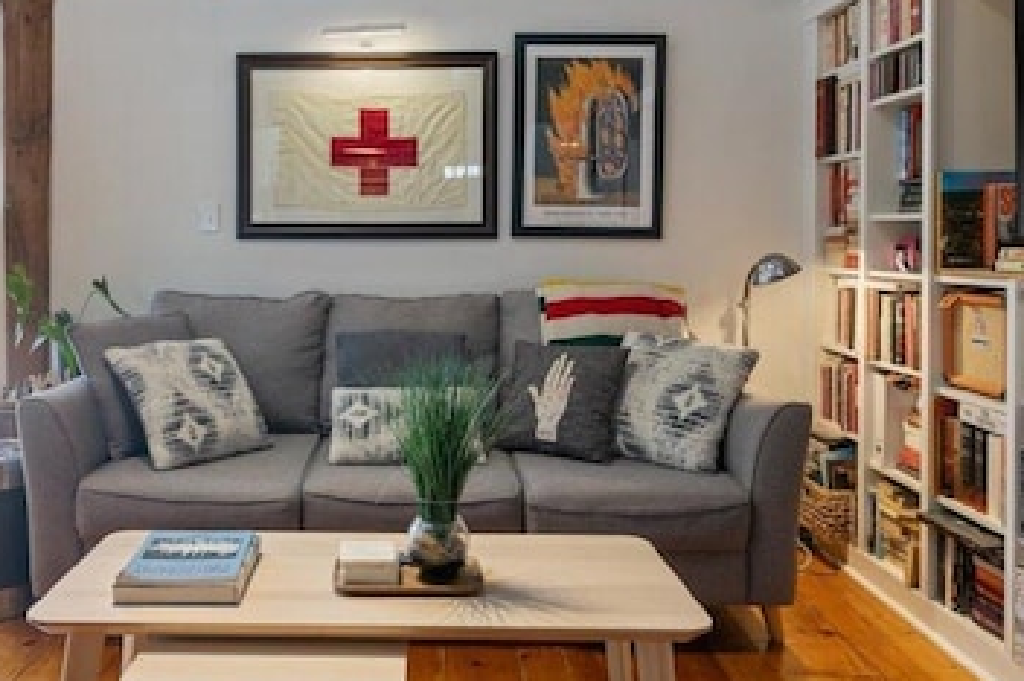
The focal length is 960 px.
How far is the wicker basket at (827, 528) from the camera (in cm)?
325.2
